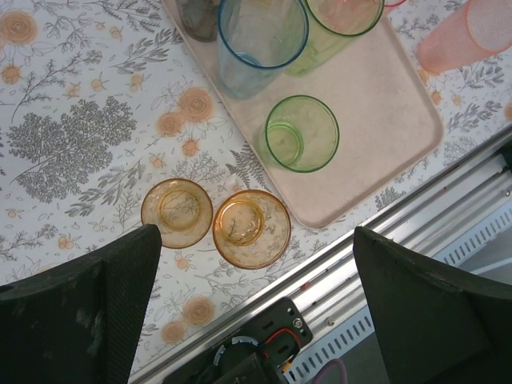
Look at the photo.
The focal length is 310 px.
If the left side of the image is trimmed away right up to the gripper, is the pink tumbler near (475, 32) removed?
no
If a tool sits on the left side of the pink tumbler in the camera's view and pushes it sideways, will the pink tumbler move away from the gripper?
yes
